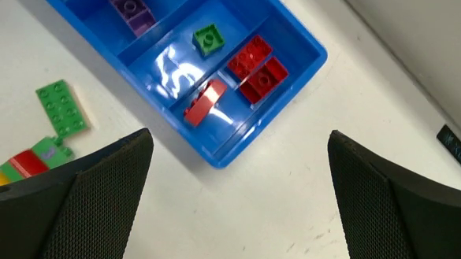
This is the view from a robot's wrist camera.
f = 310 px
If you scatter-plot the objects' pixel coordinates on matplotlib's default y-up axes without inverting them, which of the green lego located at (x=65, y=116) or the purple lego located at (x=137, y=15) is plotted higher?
the green lego
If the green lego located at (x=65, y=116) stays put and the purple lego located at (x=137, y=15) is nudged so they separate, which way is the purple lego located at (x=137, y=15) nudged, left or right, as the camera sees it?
right
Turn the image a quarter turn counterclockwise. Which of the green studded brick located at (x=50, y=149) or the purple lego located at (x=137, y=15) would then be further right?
the green studded brick
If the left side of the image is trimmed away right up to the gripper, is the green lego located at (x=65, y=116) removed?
yes
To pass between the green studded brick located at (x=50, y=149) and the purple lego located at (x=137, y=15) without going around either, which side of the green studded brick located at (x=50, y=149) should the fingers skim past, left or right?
right
